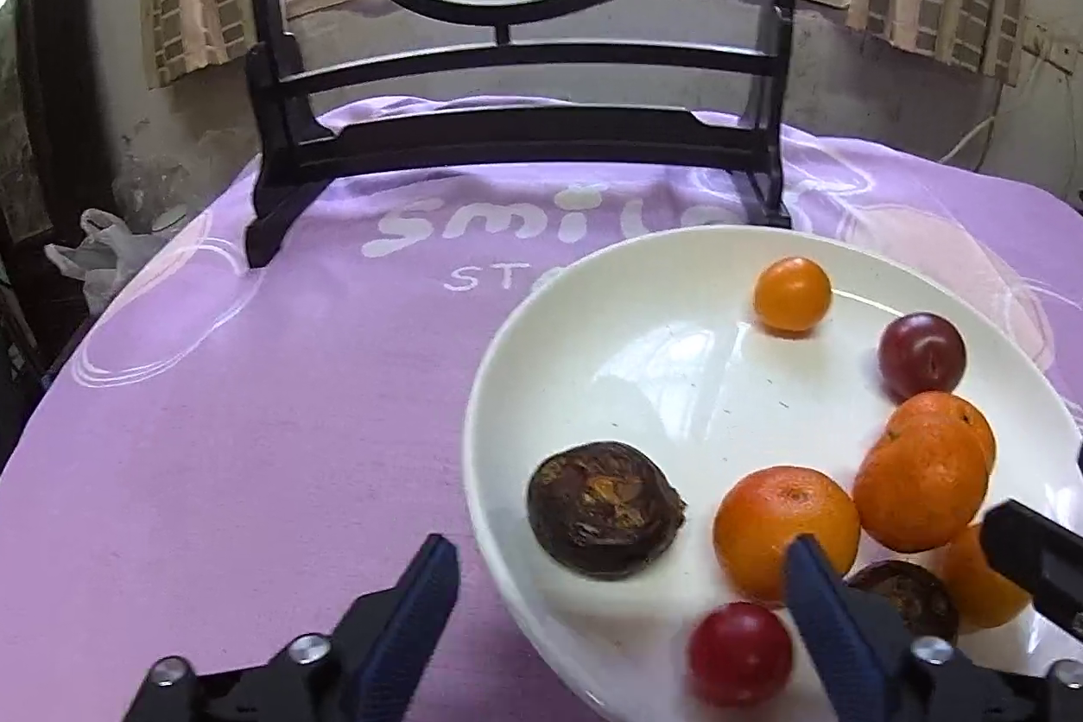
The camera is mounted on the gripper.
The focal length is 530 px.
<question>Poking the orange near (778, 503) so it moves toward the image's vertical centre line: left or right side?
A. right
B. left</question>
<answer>A</answer>
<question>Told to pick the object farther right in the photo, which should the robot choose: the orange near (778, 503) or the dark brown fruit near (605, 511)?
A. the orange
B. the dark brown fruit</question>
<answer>A</answer>
